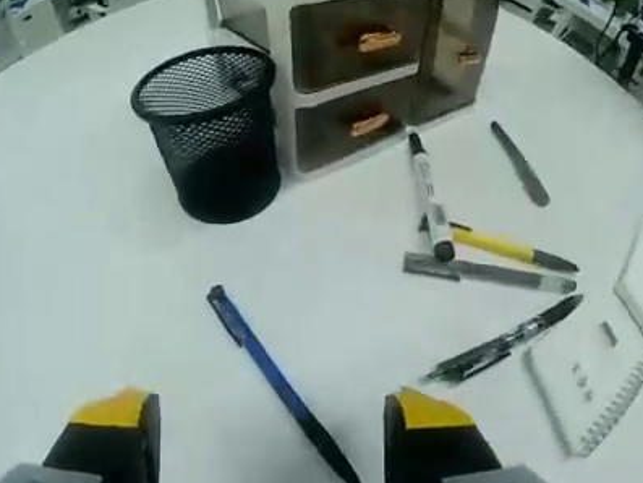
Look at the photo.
<question>Can you estimate how far the grey pen seen at <485, 273> is from the blue pen seen at <279, 383>? Use m. Number only.</question>
<answer>0.151</answer>
<question>I'd like the distance from the camera to the yellow pen seen at <509, 248>. Use m. Number only.</question>
<answer>0.223</answer>
<question>distance from the black pen seen at <506, 339> to the white desk seen at <39, 229>? Use m. Number only.</question>
<answer>0.373</answer>
<question>Estimate the camera's range to the marker seen at <430, 196>. Use m. Number only.</question>
<answer>0.230</answer>
<question>Tell me the depth offset from the blue pen seen at <279, 383> to the grey pen seen at <485, 273>. Use m. Number only.</question>
<answer>0.044</answer>
<question>Range to the white desk seen at <39, 229>? Use m. Number only.</question>
<answer>0.226</answer>
<question>Compute the depth difference, the spot at <277, 247> minus the spot at <148, 386>. Use m. Number only.</question>
<answer>0.057</answer>
